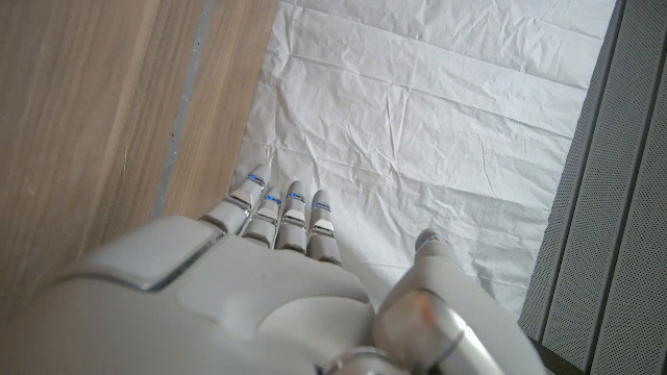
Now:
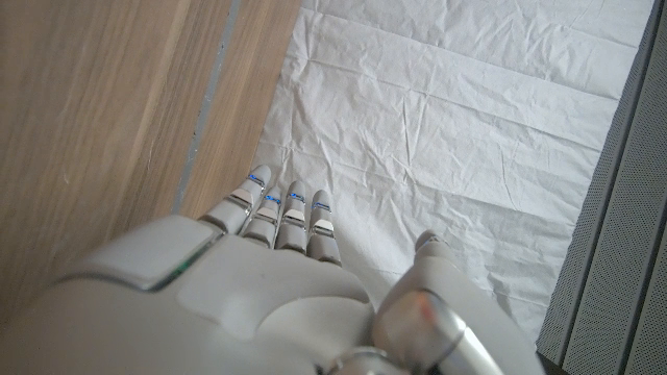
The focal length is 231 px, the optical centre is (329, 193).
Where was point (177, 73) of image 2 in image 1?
[150, 72]
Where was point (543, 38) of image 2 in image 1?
[517, 30]
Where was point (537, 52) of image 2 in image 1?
[512, 45]
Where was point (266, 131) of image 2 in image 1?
[249, 129]
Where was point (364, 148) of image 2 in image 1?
[349, 143]
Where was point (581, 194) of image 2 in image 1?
[555, 180]
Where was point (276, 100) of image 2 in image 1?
[258, 97]
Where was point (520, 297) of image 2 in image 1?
[502, 281]
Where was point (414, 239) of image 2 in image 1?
[403, 232]
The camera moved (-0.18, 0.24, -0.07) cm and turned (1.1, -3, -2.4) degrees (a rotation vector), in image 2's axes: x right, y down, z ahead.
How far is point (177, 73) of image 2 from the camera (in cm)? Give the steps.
Match in image 1: (150, 72)
Lens distortion: small, but non-square pixels can throw off triangulation
Depth ~ 22.3 cm
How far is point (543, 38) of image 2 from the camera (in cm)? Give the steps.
Match in image 1: (517, 30)
Lens distortion: small, but non-square pixels can throw off triangulation
Depth ~ 56.6 cm
